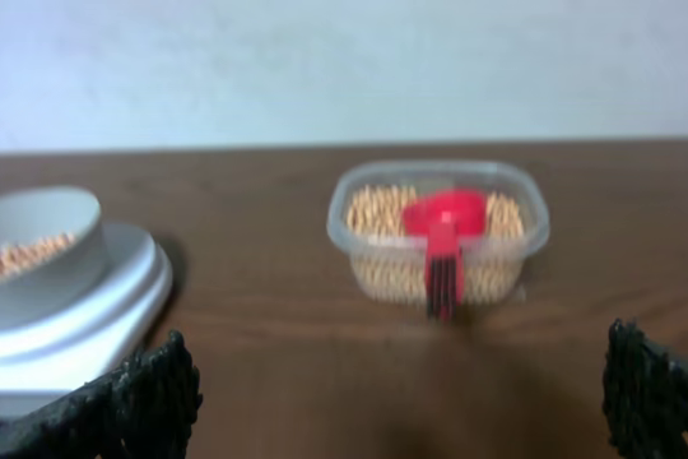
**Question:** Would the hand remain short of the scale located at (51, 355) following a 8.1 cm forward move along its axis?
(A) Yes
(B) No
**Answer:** A

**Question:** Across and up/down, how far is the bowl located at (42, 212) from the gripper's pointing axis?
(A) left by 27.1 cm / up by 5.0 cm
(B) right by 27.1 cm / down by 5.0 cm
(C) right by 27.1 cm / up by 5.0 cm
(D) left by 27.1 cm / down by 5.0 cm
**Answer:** D

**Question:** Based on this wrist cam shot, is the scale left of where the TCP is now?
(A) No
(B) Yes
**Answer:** B

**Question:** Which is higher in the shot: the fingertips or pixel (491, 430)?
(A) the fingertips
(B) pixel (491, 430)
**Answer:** A

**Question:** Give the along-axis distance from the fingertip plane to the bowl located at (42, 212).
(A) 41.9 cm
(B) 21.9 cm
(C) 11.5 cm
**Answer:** B

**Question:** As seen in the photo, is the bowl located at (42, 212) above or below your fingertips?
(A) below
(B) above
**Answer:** B

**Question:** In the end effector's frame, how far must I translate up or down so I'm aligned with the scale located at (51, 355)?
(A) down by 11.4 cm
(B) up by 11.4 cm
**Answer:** A

